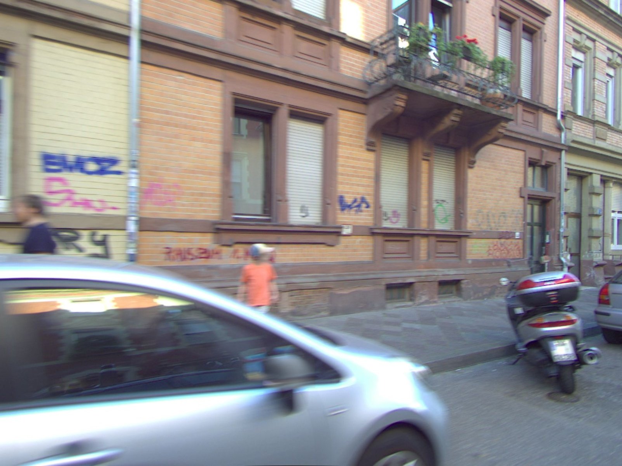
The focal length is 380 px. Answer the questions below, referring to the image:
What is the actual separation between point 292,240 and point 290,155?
1.43m

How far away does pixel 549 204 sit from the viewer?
11.3 m

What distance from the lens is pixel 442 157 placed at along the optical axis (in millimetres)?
8964

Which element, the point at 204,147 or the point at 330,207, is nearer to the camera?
the point at 204,147

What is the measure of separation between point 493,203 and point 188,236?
7.63 meters

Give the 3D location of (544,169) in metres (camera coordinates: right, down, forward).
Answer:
(6.69, -1.74, 11.31)

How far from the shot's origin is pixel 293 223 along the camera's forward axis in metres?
6.40

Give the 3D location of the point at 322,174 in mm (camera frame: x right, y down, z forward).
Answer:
(196, -1017, 6965)

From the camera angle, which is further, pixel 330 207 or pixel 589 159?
pixel 589 159

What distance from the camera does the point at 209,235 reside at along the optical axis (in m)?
5.75

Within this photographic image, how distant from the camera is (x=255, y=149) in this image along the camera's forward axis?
689cm

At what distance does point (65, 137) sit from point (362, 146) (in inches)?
192

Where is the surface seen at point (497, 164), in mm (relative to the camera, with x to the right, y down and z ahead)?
(4665, -1649, 9825)

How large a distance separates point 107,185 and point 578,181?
13.8m

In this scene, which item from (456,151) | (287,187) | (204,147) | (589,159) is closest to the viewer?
(204,147)

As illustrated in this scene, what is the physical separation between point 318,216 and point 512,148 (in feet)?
20.6

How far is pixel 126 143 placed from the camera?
5.07 metres

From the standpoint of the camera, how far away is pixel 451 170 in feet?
29.7

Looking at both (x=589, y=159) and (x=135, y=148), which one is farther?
(x=589, y=159)

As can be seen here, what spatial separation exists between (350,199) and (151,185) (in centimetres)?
357

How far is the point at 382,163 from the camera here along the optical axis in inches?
311

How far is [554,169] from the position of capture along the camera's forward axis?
11.3 metres

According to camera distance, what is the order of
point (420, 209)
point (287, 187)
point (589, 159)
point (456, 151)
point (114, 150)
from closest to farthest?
point (114, 150) < point (287, 187) < point (420, 209) < point (456, 151) < point (589, 159)
